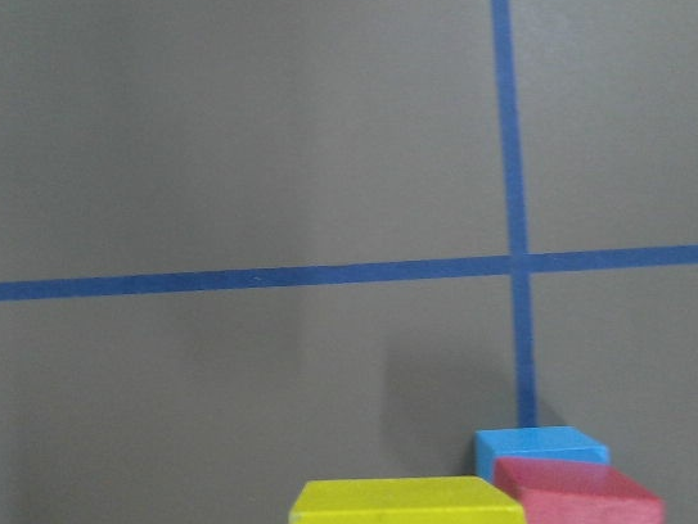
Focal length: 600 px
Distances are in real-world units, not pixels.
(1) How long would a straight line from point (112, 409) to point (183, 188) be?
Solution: 121 mm
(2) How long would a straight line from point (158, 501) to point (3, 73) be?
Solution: 245 mm
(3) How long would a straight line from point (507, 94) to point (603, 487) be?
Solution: 198 mm
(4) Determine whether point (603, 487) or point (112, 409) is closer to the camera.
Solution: Point (603, 487)
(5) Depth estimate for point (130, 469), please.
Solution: 309 mm
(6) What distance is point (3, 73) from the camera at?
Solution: 328 mm
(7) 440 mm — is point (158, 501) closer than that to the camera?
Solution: Yes
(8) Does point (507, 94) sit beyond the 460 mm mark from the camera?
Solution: No
